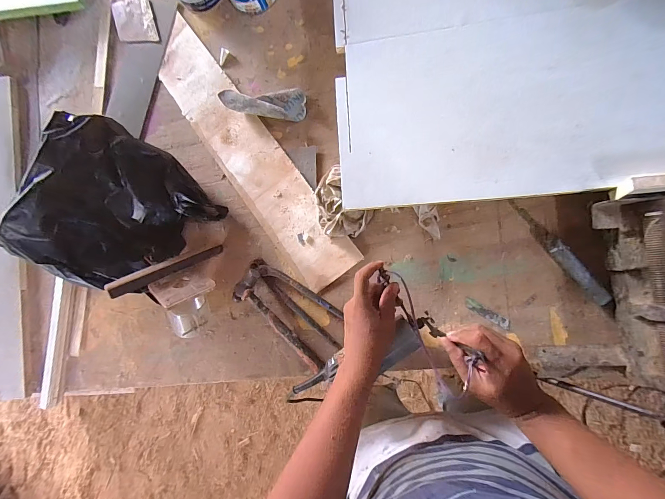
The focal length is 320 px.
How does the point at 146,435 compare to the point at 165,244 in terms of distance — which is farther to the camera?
the point at 146,435

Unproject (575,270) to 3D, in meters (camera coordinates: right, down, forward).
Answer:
(0.392, 0.034, 0.519)

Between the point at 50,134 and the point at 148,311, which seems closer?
the point at 50,134

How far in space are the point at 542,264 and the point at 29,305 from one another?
3.443 feet

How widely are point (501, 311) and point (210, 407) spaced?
1363 millimetres

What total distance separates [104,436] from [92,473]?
0.159 m

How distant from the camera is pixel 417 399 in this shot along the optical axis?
127.6 centimetres

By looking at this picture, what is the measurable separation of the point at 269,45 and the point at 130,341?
0.672 metres

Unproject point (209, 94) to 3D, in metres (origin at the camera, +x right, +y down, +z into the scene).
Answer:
(-0.253, -0.321, 0.665)

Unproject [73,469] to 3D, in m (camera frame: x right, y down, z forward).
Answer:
(-1.205, 1.021, 1.496)

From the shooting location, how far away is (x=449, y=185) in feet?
1.665

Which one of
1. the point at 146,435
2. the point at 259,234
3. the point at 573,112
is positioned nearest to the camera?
the point at 573,112

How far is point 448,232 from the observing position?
574mm

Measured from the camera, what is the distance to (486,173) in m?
0.499

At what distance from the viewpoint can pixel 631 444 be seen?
44.78 inches

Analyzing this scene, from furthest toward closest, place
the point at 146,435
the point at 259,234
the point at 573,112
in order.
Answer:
the point at 146,435 → the point at 259,234 → the point at 573,112

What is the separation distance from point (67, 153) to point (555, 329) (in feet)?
2.850

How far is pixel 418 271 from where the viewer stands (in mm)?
582

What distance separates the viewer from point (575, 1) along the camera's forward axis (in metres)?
0.479

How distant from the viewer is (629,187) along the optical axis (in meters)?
0.439

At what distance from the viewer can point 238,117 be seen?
2.137ft

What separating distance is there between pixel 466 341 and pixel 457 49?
1.446 feet

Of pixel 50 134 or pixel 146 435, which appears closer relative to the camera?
pixel 50 134
